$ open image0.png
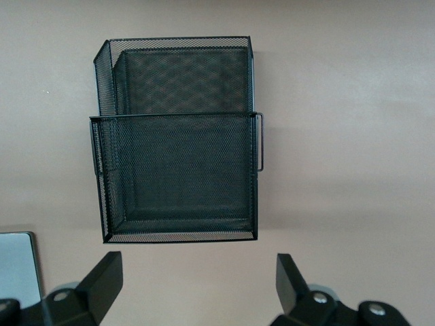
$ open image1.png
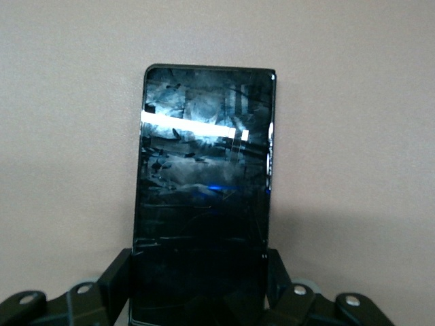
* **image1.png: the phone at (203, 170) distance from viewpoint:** 139 mm.
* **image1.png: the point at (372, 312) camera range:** 95 mm.
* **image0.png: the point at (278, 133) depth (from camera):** 539 mm.
